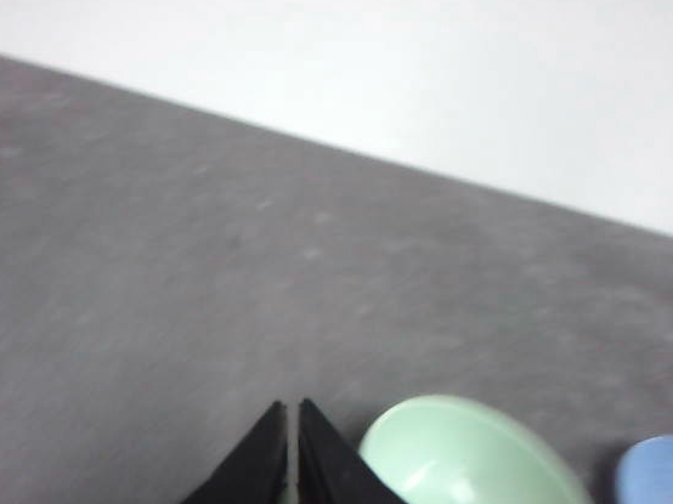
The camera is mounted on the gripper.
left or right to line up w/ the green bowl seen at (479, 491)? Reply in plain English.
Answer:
Right, judging by the image.
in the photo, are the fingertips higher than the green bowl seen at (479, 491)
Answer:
Yes.
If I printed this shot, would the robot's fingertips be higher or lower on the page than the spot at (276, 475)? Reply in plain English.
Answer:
In the shot, the robot's fingertips appear higher than the spot at (276, 475).
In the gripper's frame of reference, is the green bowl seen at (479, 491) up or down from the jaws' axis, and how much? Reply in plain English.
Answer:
Go 6.9 in down.
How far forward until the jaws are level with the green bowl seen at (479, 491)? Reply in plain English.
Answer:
Roughly 7.1 in ahead of the tips.
